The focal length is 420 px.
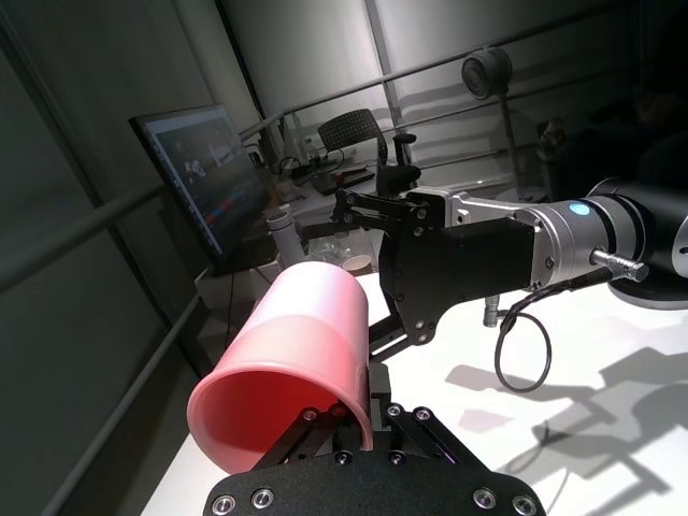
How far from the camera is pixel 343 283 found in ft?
0.699

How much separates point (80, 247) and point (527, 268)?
117.1 cm

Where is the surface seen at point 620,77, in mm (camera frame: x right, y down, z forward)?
(1837, -1177, 2735)

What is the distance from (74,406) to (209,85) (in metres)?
2.023

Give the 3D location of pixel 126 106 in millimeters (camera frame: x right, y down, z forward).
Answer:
(-786, -551, 1532)

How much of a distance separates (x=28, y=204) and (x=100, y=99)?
560 mm

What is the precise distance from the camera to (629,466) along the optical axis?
32.5 centimetres

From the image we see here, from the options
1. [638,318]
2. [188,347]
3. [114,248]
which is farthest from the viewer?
[188,347]

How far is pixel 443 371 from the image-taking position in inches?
19.18

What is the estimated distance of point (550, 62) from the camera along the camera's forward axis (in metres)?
2.796

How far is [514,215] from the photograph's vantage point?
291 millimetres

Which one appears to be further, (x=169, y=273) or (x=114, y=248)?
(x=169, y=273)

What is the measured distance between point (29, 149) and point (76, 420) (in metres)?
0.674

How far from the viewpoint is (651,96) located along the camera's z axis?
5.541 feet

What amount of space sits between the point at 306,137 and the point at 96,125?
91.38 inches

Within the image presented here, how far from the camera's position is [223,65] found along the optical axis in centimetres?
282.4

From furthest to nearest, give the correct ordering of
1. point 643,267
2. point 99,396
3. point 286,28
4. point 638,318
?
1. point 286,28
2. point 99,396
3. point 638,318
4. point 643,267

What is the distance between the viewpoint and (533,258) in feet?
0.904

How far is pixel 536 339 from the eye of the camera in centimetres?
48.5

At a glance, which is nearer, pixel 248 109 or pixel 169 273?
pixel 169 273

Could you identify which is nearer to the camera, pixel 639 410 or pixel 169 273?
pixel 639 410

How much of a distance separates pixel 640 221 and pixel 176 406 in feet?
4.580

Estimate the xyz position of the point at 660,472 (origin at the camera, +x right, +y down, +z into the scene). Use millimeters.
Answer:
(240, 162, 314)
